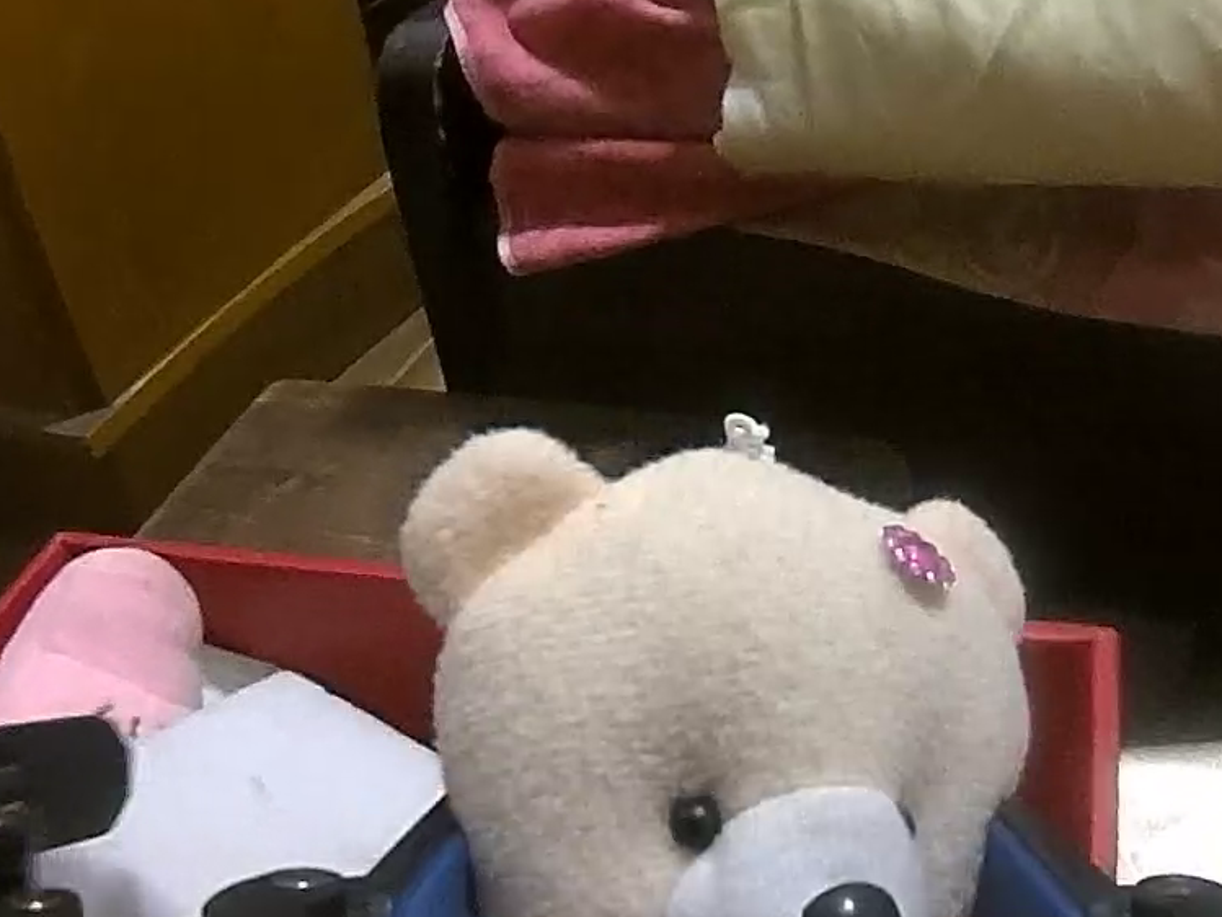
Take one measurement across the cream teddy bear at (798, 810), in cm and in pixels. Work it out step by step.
Real span: about 5.8 cm
Opposite edges: (463, 825), (1001, 802)
Span in the image = sqrt((1001 - 463)^2 + (825 - 802)^2) = 538 px
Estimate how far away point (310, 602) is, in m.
0.29
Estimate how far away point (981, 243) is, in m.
0.36
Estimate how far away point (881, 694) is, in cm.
12.3
